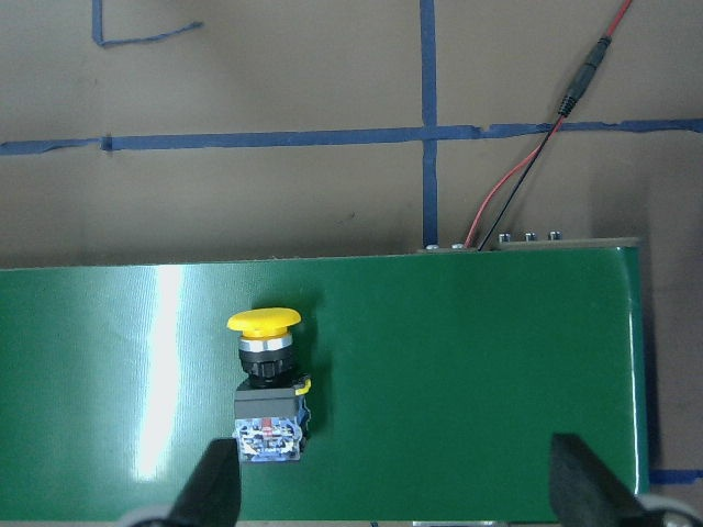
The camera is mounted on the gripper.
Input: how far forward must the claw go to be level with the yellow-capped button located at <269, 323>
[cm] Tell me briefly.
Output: Something like 11.3 cm.
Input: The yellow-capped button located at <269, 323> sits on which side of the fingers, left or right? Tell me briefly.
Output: My answer: left.
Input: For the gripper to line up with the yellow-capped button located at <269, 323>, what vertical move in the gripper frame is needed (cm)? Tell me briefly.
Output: Estimate: 1.5 cm up.
